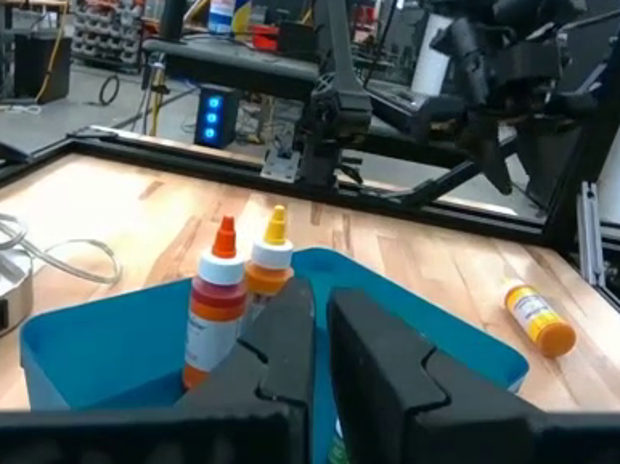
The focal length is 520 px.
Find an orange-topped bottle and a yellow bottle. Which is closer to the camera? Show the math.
Orange-topped bottle: at (219, 289), depth ≈ 32.4 cm
Yellow bottle: at (551, 334), depth ≈ 52.3 cm
Depths: 32.4 < 52.3
Closer to the camera: orange-topped bottle
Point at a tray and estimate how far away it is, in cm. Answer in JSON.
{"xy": [90, 366], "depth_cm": 32.8}
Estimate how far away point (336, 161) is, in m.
0.869
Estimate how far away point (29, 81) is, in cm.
394.3
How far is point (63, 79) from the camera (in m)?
4.151
